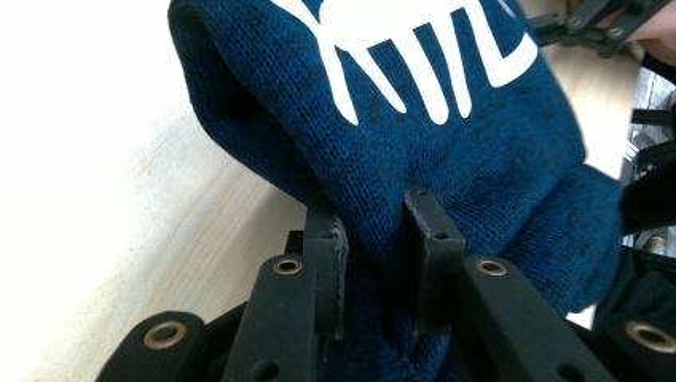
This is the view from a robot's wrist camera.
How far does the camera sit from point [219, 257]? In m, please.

0.152 m.

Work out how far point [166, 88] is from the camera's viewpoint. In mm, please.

163 mm.

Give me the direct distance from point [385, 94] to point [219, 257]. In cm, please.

10.1 cm.

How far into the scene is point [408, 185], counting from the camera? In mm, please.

101 mm.

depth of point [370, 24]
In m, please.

0.101 m.

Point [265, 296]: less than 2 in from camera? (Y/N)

N.

